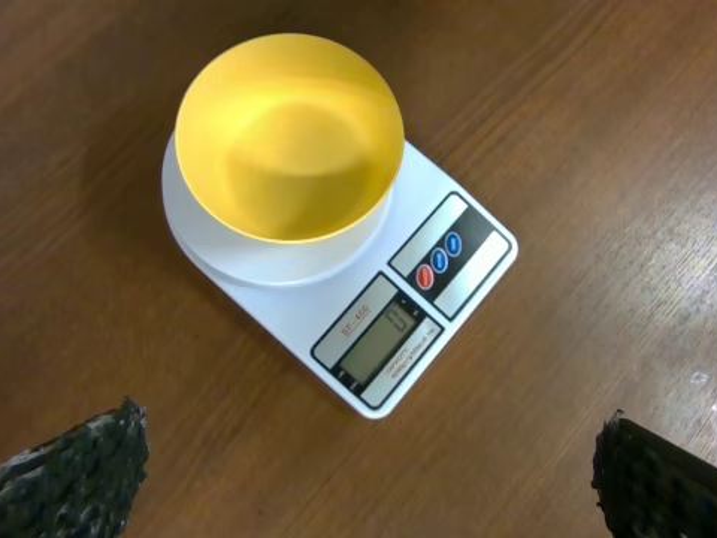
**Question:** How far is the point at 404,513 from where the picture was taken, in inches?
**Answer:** 11.8 in

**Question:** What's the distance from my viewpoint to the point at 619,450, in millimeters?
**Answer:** 89 mm

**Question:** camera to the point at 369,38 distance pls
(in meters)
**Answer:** 0.368 m

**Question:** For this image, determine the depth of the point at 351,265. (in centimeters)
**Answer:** 30.6 cm

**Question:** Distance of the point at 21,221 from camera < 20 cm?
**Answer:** no

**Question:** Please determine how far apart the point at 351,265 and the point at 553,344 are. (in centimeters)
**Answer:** 14.8 cm

